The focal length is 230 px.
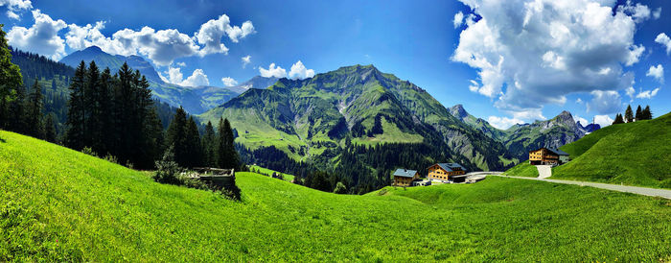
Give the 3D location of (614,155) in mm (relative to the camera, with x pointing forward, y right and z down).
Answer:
(40969, 48780, 4100)

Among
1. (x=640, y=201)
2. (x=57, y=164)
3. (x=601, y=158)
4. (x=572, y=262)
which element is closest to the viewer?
(x=572, y=262)

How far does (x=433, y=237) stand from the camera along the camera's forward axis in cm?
1936

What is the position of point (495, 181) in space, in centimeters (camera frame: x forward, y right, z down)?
(5238, 3562, 1123)

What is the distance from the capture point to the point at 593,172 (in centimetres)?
3947

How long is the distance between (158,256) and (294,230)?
10.1 m

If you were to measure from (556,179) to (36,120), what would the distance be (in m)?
141

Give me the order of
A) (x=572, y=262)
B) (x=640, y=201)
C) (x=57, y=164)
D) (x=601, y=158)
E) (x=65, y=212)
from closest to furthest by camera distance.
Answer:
(x=65, y=212), (x=572, y=262), (x=57, y=164), (x=640, y=201), (x=601, y=158)

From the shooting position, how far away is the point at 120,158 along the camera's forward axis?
47.2 meters

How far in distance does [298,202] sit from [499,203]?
26.6m

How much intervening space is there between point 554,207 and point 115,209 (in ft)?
113

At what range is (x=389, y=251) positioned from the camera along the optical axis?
16.4m

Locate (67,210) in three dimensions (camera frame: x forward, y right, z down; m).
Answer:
(9.25, -10.56, 3.12)

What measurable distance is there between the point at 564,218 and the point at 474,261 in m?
11.8

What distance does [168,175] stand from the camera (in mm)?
22797

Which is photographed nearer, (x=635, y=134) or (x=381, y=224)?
(x=381, y=224)

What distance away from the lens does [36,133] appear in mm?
78438

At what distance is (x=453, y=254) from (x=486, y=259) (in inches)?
78.8

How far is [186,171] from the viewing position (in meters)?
27.4

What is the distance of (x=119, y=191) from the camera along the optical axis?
14.5 m

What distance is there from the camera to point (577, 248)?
13109 mm

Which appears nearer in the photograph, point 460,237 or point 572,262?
point 572,262

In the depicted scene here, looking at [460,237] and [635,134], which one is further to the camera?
[635,134]
